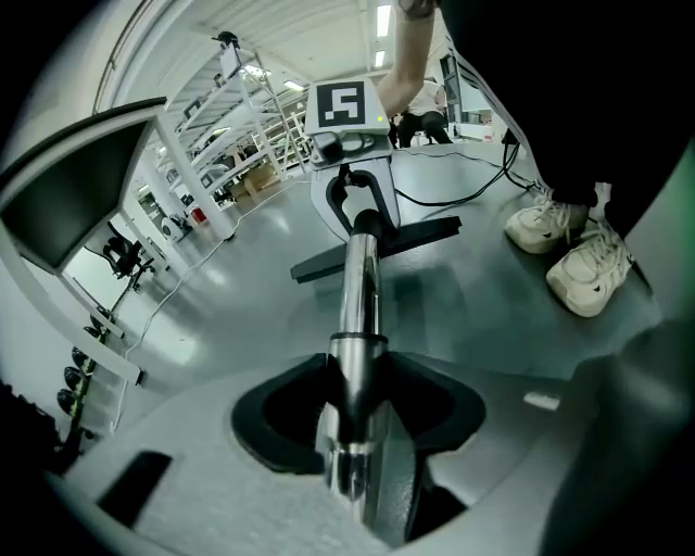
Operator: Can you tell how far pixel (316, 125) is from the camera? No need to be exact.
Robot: 6 inches.
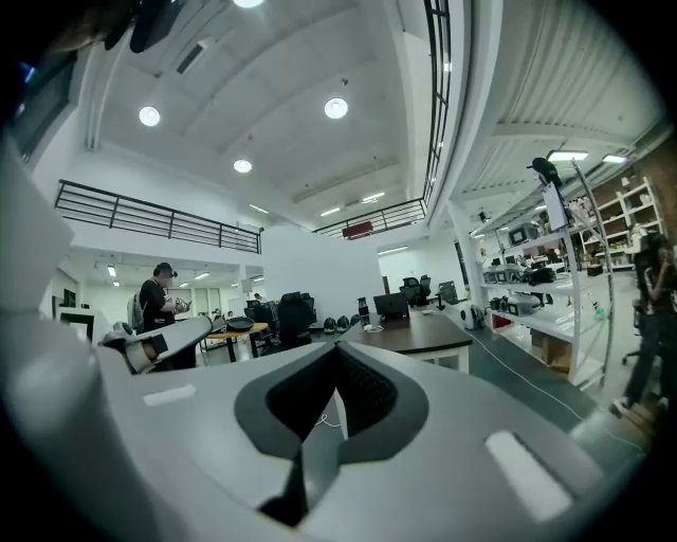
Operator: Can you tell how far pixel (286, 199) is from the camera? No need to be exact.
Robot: 278 inches.
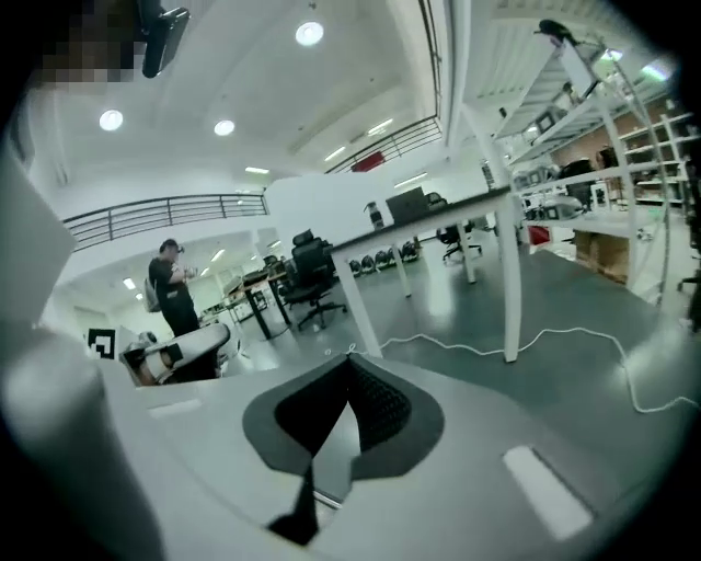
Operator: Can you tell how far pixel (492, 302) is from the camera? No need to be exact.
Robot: 39 inches.
